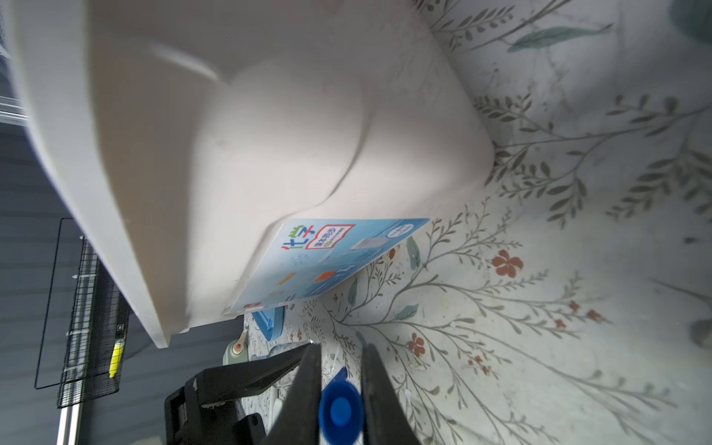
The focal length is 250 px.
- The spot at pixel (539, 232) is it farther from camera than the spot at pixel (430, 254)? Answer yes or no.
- no
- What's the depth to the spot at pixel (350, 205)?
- That's 0.113 m.
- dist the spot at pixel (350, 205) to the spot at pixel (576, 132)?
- approx 0.109 m
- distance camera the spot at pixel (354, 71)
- Close to 0.078 m.
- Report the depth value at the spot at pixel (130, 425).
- Around 0.639 m.
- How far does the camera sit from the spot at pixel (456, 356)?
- Around 0.160 m.
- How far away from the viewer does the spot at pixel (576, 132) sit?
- Depth: 0.115 m.
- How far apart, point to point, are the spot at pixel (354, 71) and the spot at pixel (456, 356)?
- 0.166 m
